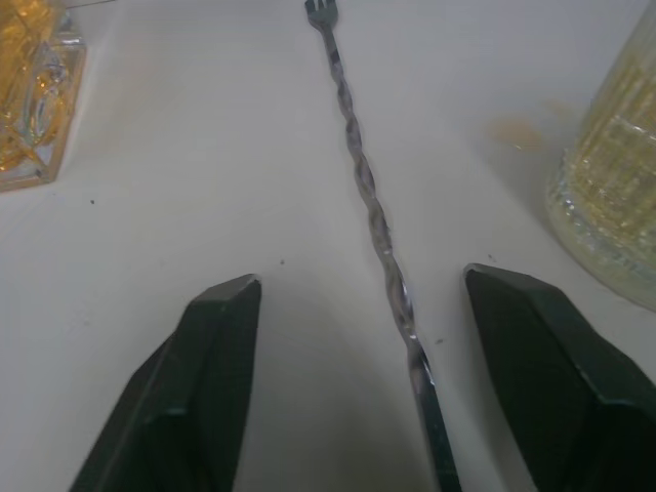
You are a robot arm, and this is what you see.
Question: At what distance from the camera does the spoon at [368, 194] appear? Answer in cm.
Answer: 12.1

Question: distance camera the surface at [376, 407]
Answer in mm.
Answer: 87

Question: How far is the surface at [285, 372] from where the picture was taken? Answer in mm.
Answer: 93

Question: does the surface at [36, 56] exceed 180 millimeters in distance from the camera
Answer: no

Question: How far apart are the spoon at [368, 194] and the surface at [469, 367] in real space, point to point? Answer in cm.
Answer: 5.6

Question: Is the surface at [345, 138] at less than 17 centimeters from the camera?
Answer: yes

